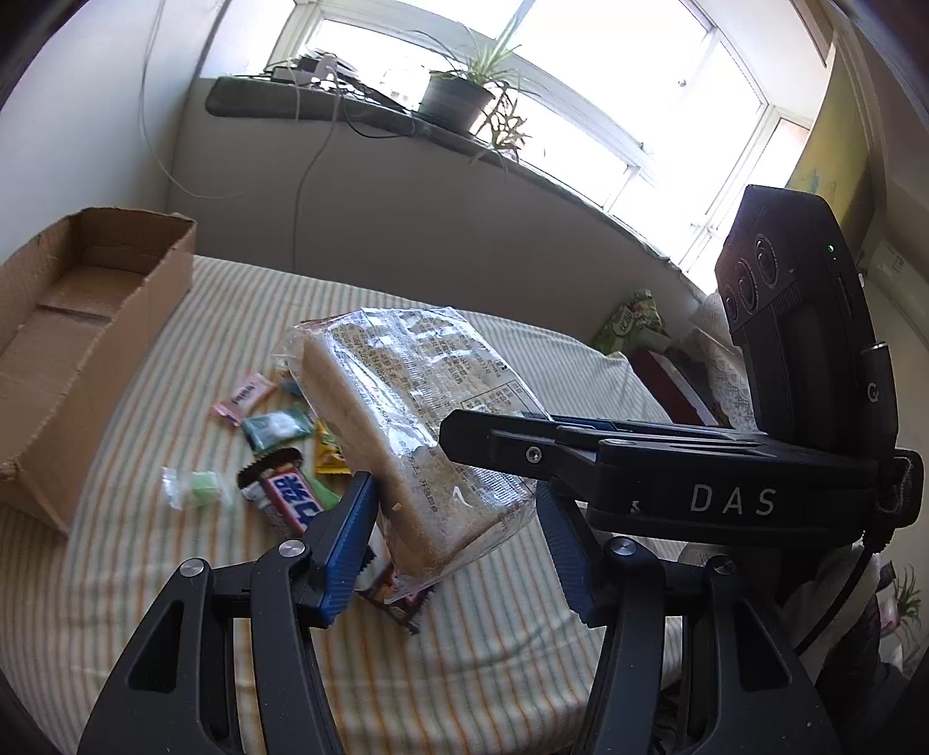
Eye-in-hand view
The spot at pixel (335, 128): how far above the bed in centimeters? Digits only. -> 12.6
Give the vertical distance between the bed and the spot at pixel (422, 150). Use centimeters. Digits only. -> 13.4
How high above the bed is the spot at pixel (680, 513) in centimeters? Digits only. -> 15.0
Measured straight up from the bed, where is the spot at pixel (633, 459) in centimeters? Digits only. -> 15.1
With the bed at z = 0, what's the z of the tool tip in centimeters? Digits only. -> 8.4
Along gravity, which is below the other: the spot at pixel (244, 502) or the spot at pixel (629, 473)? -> spot at pixel (244, 502)
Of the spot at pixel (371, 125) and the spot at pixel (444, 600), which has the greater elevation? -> spot at pixel (371, 125)
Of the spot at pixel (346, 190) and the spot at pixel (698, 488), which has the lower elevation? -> spot at pixel (346, 190)
